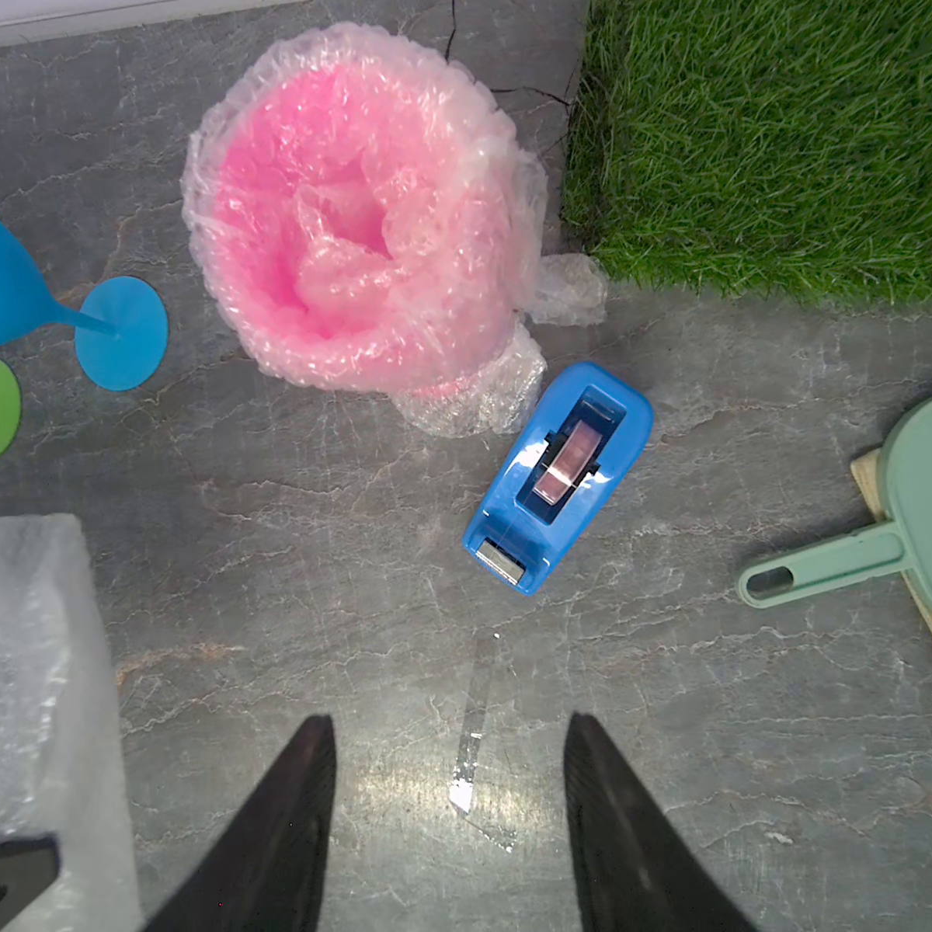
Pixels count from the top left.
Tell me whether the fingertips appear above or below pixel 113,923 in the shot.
above

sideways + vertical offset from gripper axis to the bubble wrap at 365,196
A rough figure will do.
left by 29 mm; up by 82 mm

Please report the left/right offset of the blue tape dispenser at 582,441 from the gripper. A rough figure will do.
right by 65 mm

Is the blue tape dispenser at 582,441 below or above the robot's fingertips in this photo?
above

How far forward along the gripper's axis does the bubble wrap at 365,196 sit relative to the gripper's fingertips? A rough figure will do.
135 mm

